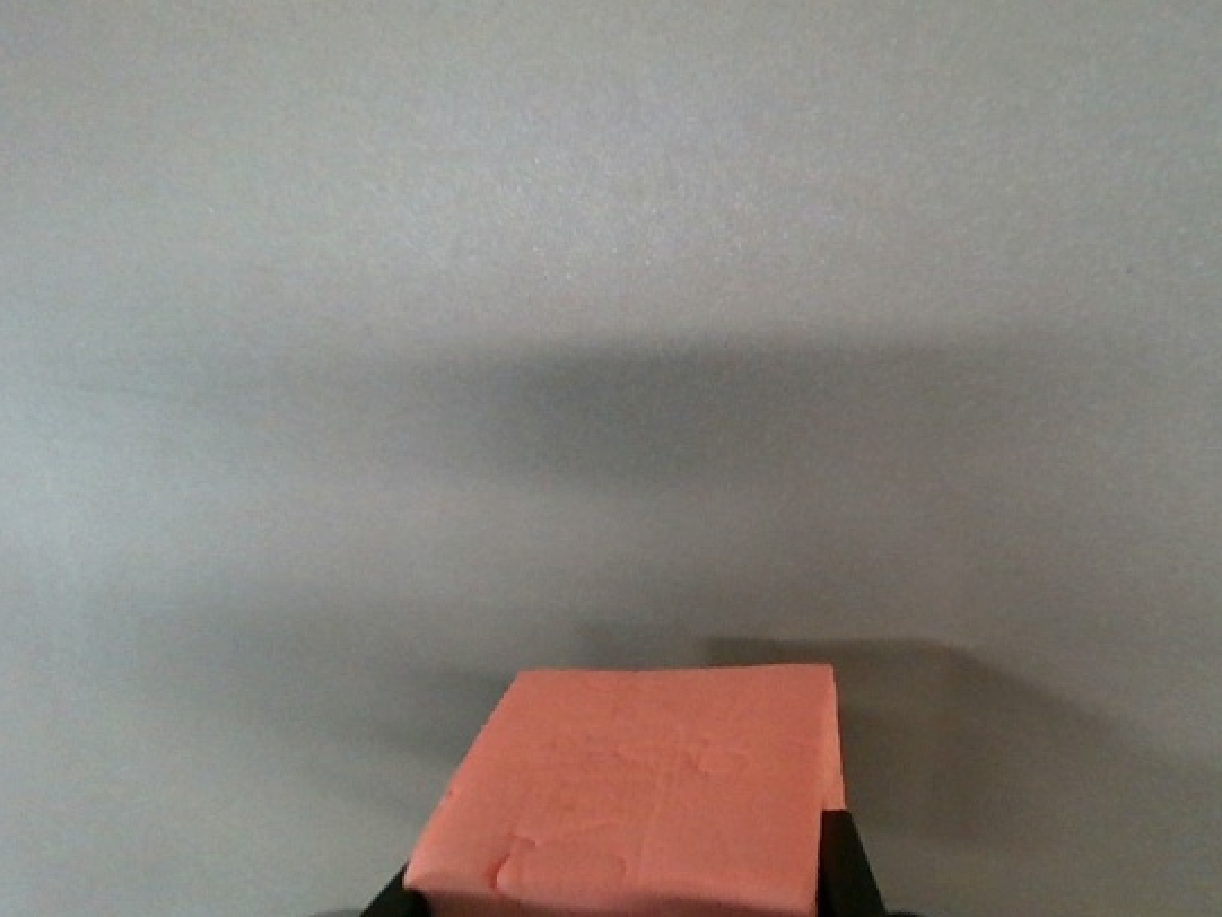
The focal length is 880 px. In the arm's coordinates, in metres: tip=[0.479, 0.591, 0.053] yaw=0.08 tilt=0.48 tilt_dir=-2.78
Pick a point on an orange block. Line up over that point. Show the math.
Orange block: at (642, 854)
Spot straight below the gripper: (646, 850)
Gap right in the image ≈ 0.016 m
Gap up in the image ≈ 0.020 m
Image right, in the arm's axes = (cos(yaw), sin(yaw)) = (cos(0.08), sin(0.08)) = (0.997, 0.080)
Image up, in the arm's axes = (-sin(yaw), cos(yaw)) = (-0.080, 0.997)
Move = gap right × image right + gap up × image up = 0.016 × (0.997, 0.080) + 0.020 × (-0.080, 0.997) = (0.014, 0.021) m
Goal = tip + move = (0.479, 0.591) + (0.014, 0.021) = (0.493, 0.612) m
Distance to move = √(0.014² + 0.021²) = 0.025 m
Lined up before moving (within 0.02 m)? 0.025 ≥ 0.02, so no
